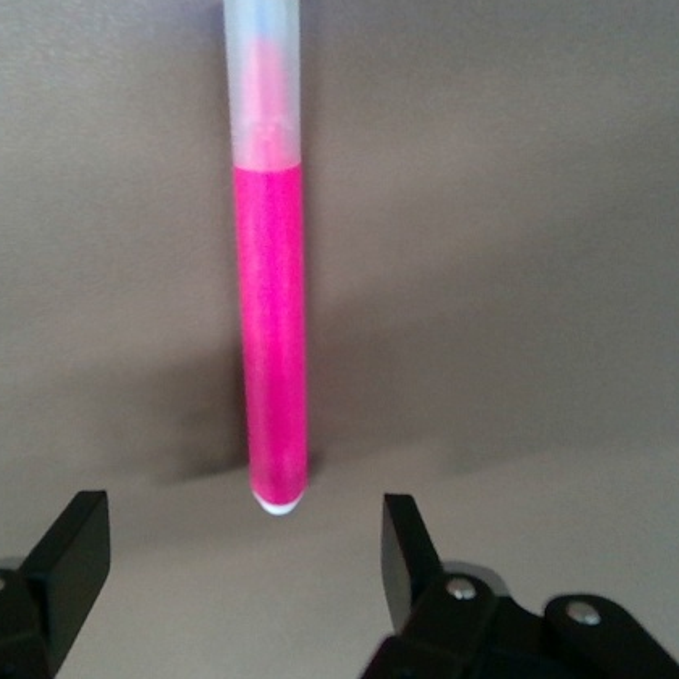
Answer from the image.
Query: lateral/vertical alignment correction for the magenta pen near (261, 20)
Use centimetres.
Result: Right 0.4 cm, then up 11.9 cm
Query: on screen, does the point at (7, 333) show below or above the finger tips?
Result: Above
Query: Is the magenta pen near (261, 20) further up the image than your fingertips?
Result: Yes
